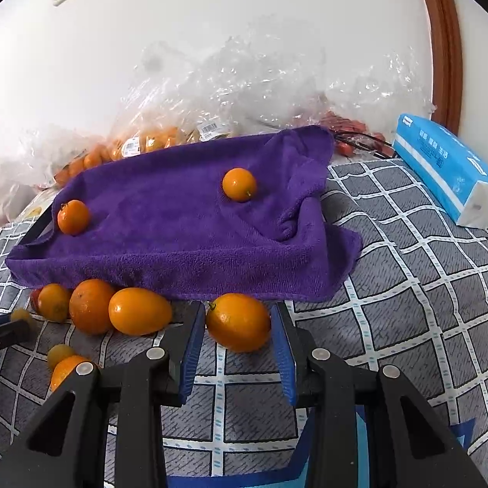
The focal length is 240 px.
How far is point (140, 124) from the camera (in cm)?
37.2
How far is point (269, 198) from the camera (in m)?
0.224
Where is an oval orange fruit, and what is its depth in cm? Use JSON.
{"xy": [238, 322], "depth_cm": 11.5}
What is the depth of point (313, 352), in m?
0.076
